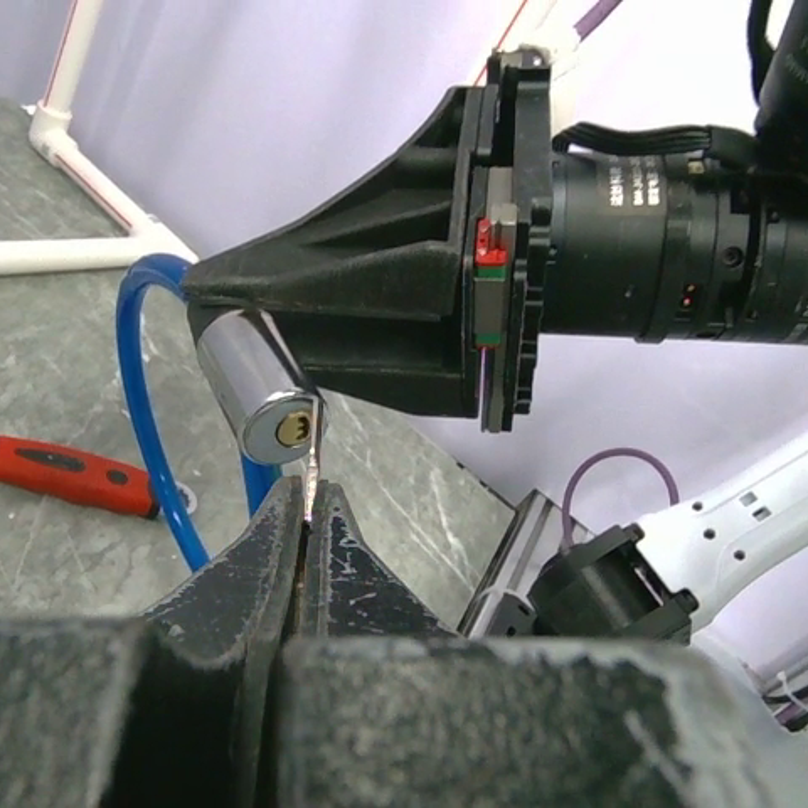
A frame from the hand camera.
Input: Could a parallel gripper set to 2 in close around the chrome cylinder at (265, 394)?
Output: yes
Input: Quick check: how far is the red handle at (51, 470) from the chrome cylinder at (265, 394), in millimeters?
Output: 287 mm
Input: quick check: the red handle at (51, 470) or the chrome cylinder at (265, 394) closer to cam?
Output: the chrome cylinder
